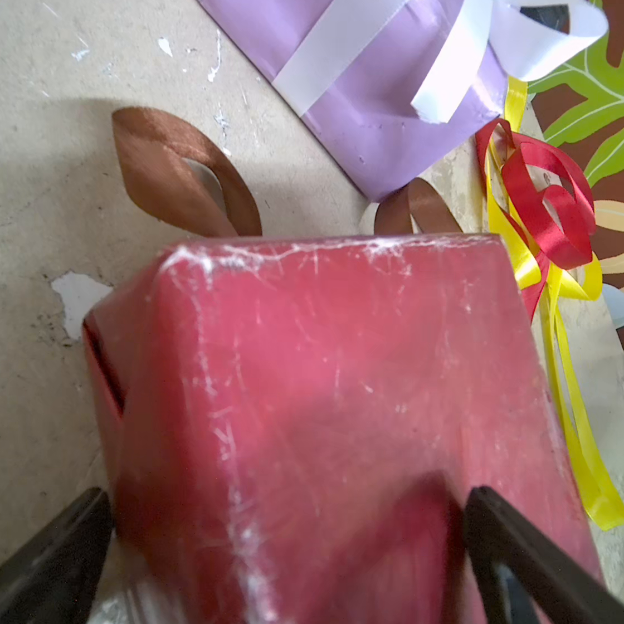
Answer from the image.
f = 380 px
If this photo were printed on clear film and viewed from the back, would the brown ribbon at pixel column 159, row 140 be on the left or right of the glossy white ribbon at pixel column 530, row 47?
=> Right
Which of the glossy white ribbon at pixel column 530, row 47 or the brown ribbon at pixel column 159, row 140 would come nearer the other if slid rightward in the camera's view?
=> The brown ribbon
